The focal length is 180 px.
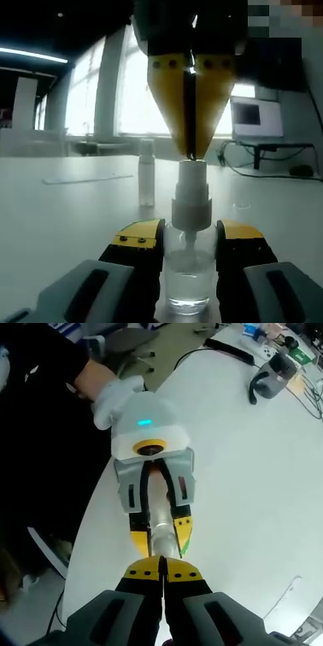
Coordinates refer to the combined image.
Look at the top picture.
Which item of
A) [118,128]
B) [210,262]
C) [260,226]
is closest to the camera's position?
[210,262]

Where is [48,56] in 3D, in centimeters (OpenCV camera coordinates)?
(-263.9, -220.1, 298.1)

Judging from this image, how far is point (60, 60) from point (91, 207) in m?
4.474

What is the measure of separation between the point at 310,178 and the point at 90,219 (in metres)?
0.631

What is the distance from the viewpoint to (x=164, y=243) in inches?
3.79

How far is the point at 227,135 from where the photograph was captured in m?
1.299

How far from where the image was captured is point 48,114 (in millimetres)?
4588

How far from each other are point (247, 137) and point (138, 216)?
0.792 metres

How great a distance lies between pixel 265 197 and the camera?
13.38 inches

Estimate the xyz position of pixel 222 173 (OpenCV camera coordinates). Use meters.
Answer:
(0.229, 0.050, 0.660)

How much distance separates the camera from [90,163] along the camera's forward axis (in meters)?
0.816

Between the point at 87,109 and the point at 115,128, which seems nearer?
the point at 115,128

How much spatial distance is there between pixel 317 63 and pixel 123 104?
2125 mm

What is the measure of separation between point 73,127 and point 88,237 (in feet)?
12.645

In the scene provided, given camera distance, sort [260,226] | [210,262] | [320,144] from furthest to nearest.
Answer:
[320,144] > [260,226] > [210,262]

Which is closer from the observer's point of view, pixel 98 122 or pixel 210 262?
pixel 210 262

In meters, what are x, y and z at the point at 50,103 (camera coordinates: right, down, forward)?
(-3.392, -1.602, 4.541)

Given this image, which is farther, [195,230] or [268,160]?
[268,160]

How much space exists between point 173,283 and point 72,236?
0.156 m

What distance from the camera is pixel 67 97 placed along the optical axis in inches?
153.90

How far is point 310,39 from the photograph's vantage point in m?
0.671

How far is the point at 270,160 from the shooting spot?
97.2 centimetres

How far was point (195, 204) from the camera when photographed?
90mm
